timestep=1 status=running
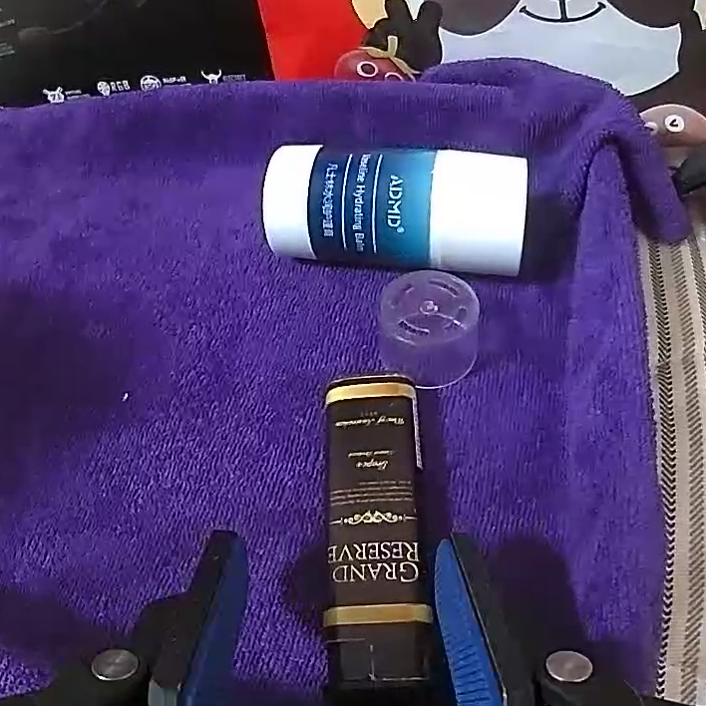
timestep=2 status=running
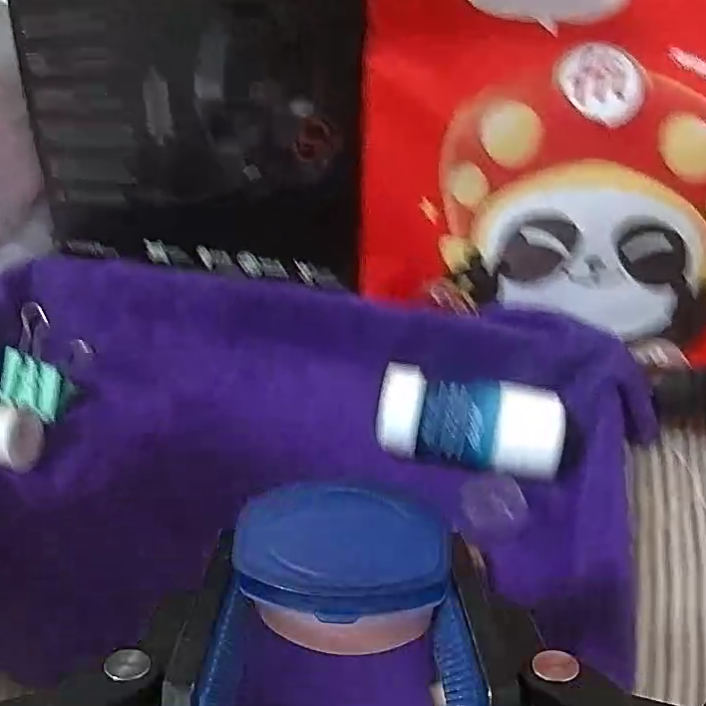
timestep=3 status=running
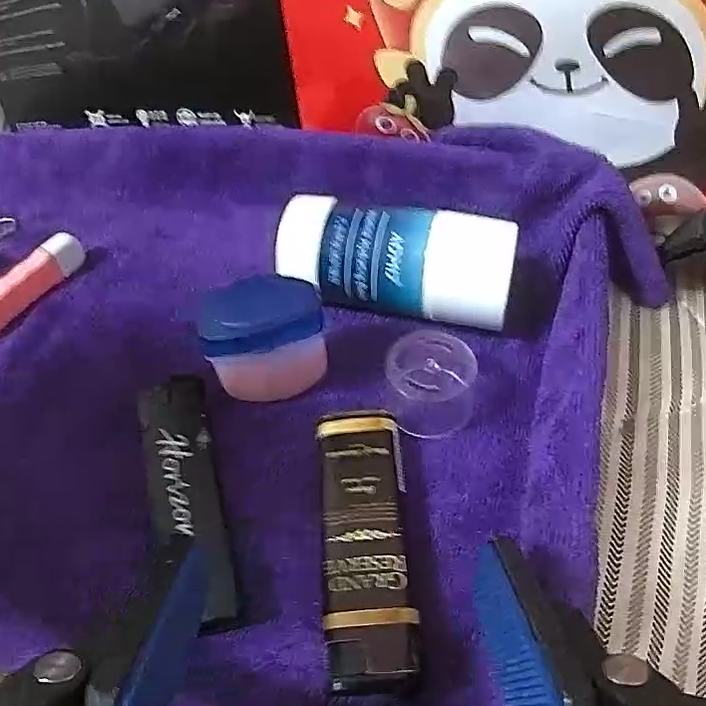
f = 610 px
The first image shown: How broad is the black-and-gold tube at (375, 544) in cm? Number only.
2.0
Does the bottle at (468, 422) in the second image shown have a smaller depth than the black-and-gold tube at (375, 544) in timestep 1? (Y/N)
N.
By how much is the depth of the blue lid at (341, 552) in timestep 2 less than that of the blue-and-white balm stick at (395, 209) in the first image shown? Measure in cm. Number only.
6.1
